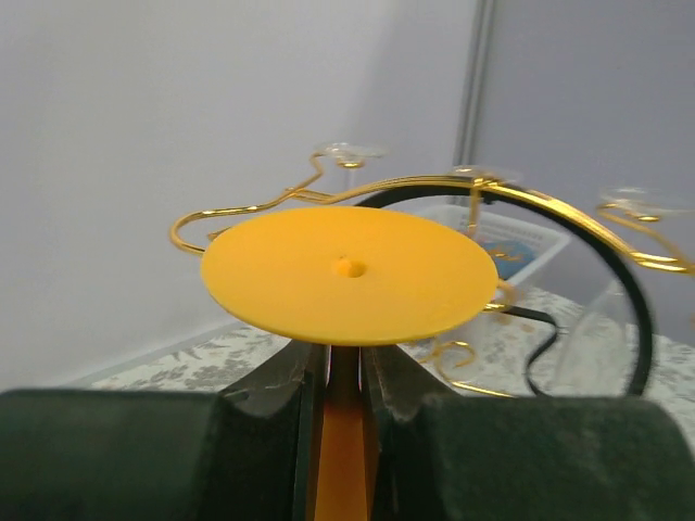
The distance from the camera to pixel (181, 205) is 537 mm.
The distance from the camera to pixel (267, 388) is 80 mm.
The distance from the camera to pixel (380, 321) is 86 mm.
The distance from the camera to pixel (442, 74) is 783 mm.
